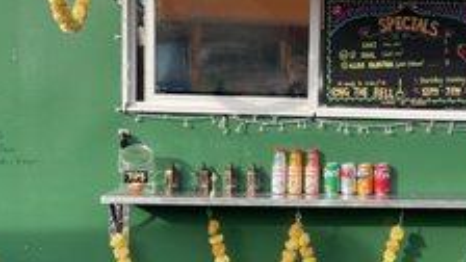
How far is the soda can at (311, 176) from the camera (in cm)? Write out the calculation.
Endpoints: (313, 148), (311, 197)
Physical size ≈ 21.2 cm
Size in the image = sqrt((313 - 311)^2 + (197 - 148)^2) = 49 px
Focal length ≈ 830 px
Depth = focal length * physical size / size in the image = 830 * 21.2 / 49 = 359.1 cm
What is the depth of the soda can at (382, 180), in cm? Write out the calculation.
Endpoints: (382, 163), (382, 197)
Physical size ≈ 15.2 cm
Size in the image = 197 - 163 = 34 px
Depth = focal length * physical size / size in the image = 830 * 15.2 / 34 = 371.1 cm
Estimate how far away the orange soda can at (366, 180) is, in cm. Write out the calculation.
Endpoints: (365, 162), (364, 197)
Physical size ≈ 15.3 cm
Size in the image = sqrt((365 - 364)^2 + (197 - 162)^2) = 35 px
Depth = focal length * physical size / size in the image = 830 * 15.3 / 35 = 362.8 cm
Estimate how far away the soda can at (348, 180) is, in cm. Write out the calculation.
Endpoints: (347, 162), (347, 198)
Physical size ≈ 15.5 cm
Size in the image = 198 - 162 = 36 px
Depth = focal length * physical size / size in the image = 830 * 15.5 / 36 = 357.4 cm
